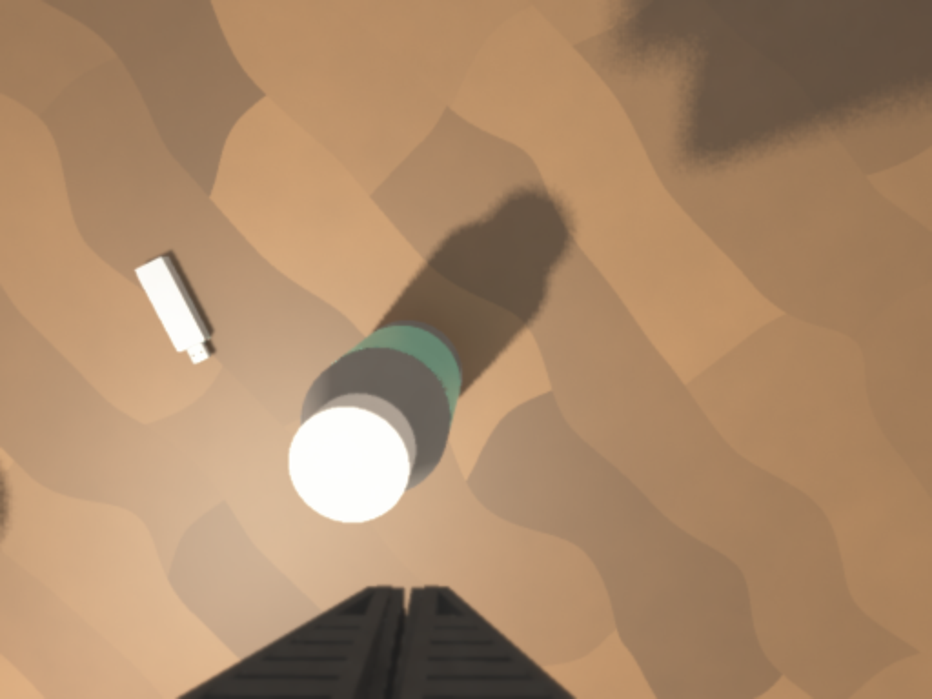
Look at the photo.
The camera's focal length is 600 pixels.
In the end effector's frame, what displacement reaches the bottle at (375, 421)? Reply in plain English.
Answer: Approximately 1.4 centimeters to the left, 1.5 centimeters up and 6.0 centimeters forward.
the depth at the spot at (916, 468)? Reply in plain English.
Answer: 24.3 centimeters from the camera.
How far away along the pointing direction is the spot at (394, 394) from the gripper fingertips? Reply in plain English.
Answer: Approx. 7.7 centimeters.
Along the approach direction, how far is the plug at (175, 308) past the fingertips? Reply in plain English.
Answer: Around 15.8 centimeters forward.
